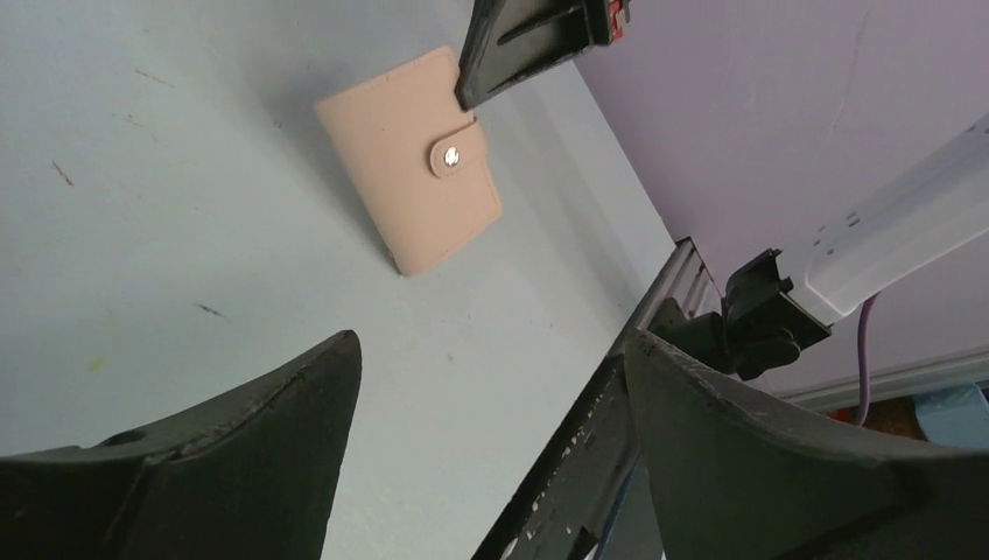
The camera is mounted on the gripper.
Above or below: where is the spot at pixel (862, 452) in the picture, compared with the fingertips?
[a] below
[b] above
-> [a]
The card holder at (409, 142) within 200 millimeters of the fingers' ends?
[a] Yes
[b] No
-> [a]
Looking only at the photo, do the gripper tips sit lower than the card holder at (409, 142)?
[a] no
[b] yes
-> [b]
